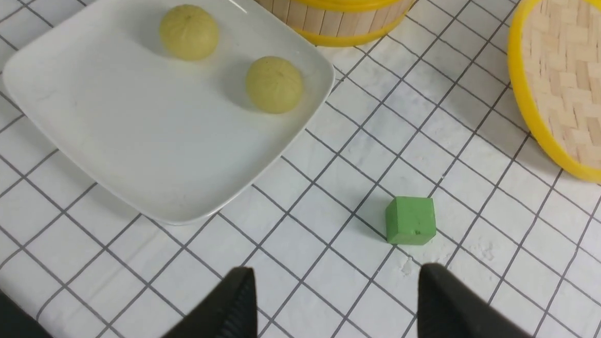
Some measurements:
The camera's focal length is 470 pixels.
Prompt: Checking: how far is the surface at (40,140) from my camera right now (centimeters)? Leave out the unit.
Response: 42.6

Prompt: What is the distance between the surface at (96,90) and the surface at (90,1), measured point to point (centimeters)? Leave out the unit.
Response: 11.7

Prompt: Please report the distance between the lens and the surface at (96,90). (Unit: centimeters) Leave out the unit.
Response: 45.0

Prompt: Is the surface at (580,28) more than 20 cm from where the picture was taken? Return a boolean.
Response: True

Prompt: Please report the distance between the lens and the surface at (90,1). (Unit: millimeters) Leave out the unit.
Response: 502

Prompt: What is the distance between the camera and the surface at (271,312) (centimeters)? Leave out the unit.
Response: 38.4

